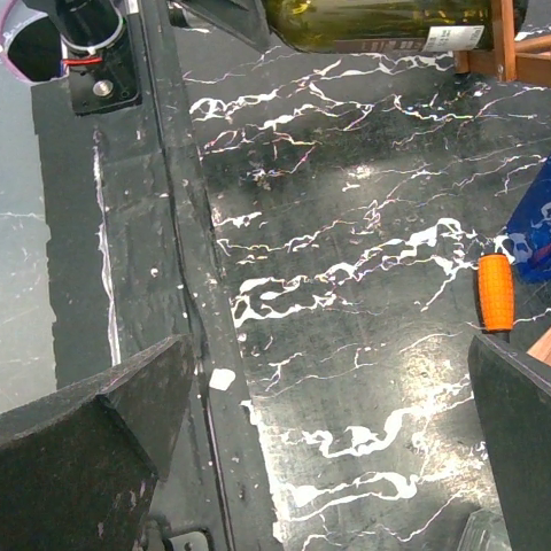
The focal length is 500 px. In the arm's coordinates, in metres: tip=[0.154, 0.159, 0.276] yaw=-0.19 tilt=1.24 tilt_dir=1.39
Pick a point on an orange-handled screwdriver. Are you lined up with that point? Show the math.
Orange-handled screwdriver: pixel (496, 303)
Spot straight below the gripper: (342, 422)
Gap right in the image ≈ 0.126 m
Gap up in the image ≈ 0.087 m
Image right, in the arm's axes = (cos(yaw), sin(yaw)) = (cos(-0.19), sin(-0.19)) = (0.982, -0.189)
Image up, in the arm's axes = (-sin(yaw), cos(yaw)) = (0.189, 0.982)
Move = gap right · image right + gap up · image up = 0.126 · (0.982, -0.189) + 0.087 · (0.189, 0.982) = (0.140, 0.062) m
Target = tip + move = (0.154, 0.159) + (0.140, 0.062) = (0.294, 0.221) m
Distance to move = √(0.140² + 0.062²) = 0.153 m
Lined up (within 0.02 m)? 0.153 ≥ 0.02, so no
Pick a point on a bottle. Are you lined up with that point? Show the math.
Bottle: pixel (320, 25)
Spot straight below the gripper: (342, 422)
Gap right in the image ≈ -0.011 m
Gap up in the image ≈ 0.295 m
Image right, in the arm's axes = (cos(yaw), sin(yaw)) = (cos(-0.19), sin(-0.19)) = (0.982, -0.189)
Image up, in the arm's axes = (-sin(yaw), cos(yaw)) = (0.189, 0.982)
Move = gap right · image right + gap up · image up = -0.011 · (0.982, -0.189) + 0.295 · (0.189, 0.982) = (0.045, 0.292) m
Target = tip + move = (0.154, 0.159) + (0.045, 0.292) = (0.199, 0.451) m
Distance to move = √(0.045² + 0.292²) = 0.295 m
Lined up (within 0.02 m)? 0.295 ≥ 0.02, so no
